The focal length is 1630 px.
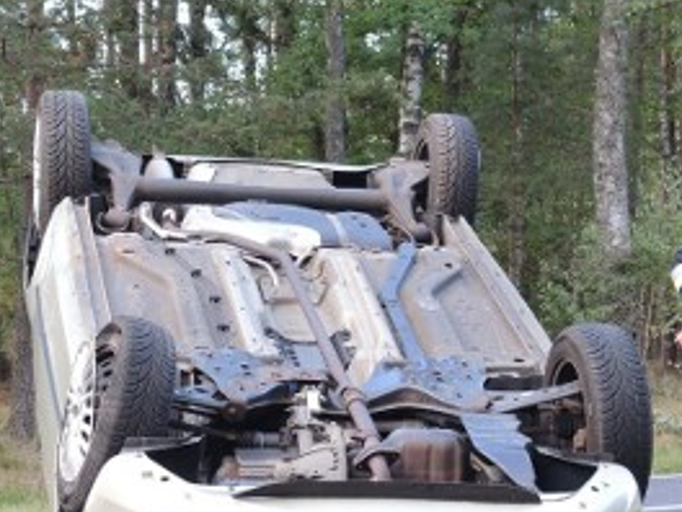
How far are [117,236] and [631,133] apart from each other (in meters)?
28.4

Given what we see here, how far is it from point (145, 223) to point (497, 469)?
7.18ft

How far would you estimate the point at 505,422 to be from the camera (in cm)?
508

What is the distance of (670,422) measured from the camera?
53.6 feet

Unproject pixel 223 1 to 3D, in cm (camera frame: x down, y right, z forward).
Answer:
(-432, -199, 2757)

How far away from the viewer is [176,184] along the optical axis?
662 centimetres

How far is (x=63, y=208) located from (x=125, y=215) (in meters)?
0.25

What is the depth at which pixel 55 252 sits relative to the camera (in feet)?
20.2

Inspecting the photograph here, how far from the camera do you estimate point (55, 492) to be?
5.34 m

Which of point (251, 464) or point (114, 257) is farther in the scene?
point (114, 257)

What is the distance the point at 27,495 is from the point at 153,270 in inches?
276

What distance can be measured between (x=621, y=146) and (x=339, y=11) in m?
4.68

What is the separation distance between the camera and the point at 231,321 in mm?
5788

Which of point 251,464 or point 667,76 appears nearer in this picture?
point 251,464

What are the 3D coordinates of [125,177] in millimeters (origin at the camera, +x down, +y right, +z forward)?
(-321, -879, 6617)

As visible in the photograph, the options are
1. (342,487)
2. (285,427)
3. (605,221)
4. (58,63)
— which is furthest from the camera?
(605,221)

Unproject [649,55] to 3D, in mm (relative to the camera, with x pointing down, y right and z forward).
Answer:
(-4294, 6601, 35301)

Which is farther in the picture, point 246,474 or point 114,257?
point 114,257

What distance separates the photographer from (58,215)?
6398 mm

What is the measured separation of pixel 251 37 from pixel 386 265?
23406 millimetres

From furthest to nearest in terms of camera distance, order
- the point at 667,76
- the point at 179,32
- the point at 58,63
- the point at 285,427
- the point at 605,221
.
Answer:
the point at 667,76, the point at 179,32, the point at 605,221, the point at 58,63, the point at 285,427

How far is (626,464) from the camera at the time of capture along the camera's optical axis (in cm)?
531

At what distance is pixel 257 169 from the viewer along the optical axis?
7140 mm
